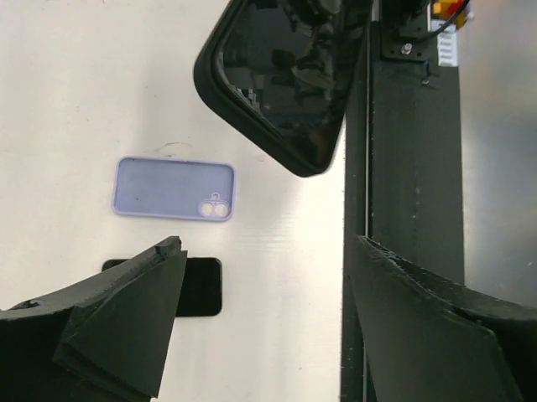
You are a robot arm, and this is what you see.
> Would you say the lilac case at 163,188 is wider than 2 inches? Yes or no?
yes
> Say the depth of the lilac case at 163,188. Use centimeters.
It's roughly 41.9 centimeters from the lens.
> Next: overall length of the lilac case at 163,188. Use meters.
Roughly 0.152 meters.
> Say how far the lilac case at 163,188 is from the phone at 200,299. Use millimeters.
They're about 147 millimeters apart.
